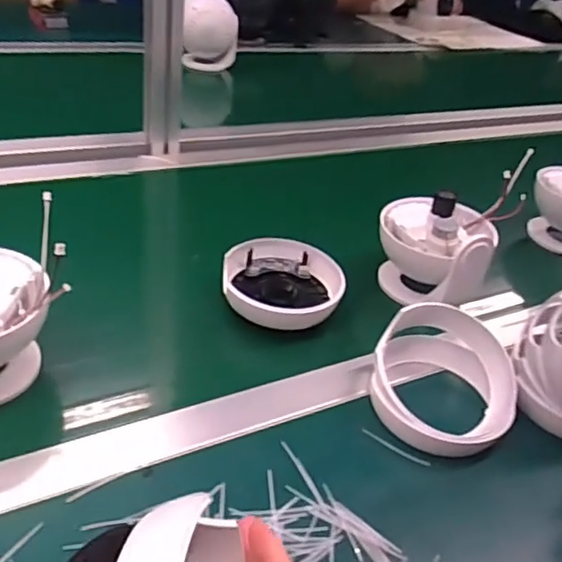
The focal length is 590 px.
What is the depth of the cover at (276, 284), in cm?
57.6
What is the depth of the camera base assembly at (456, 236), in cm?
61.5
